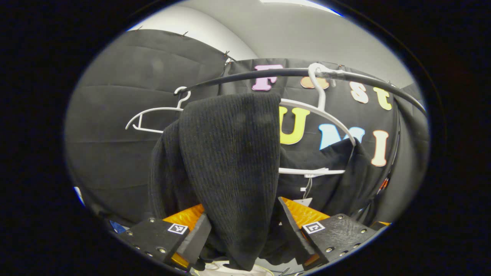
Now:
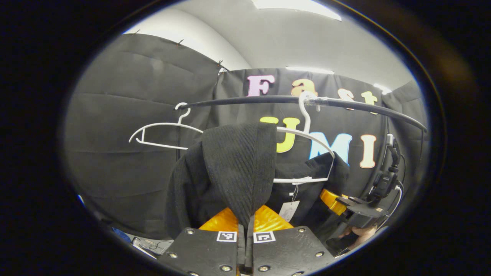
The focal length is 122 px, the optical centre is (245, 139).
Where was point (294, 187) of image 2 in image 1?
[307, 180]
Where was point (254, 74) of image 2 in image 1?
[261, 63]
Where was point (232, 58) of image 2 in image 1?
[239, 50]
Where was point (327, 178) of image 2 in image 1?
[345, 170]
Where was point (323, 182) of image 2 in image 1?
[340, 175]
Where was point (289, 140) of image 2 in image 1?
[298, 131]
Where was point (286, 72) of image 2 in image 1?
[295, 62]
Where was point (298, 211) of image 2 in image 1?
hidden
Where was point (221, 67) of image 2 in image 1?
[228, 58]
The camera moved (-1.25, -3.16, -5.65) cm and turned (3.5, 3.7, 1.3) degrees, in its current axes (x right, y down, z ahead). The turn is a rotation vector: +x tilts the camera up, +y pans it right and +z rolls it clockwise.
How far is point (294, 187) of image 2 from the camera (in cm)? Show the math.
Match in image 1: (307, 180)
Lens distortion: too large to triangulate
Estimated depth ≈ 25.5 cm
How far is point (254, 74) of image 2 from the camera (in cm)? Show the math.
Match in image 1: (261, 63)
Lens distortion: too large to triangulate
Estimated depth ≈ 122.5 cm
